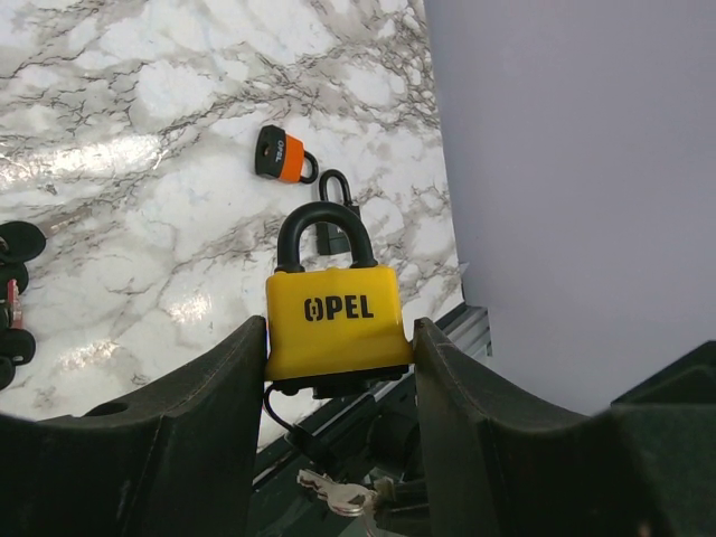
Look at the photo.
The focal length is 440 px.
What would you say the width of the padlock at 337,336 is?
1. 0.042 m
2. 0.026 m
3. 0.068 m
1
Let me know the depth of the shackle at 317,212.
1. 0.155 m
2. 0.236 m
1
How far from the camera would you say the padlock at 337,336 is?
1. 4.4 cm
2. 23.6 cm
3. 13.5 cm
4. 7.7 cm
3
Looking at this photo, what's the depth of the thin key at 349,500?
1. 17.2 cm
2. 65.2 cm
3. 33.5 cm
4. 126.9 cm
1
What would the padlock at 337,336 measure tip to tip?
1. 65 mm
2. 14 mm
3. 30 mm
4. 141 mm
1
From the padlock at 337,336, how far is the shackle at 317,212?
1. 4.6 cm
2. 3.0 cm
1
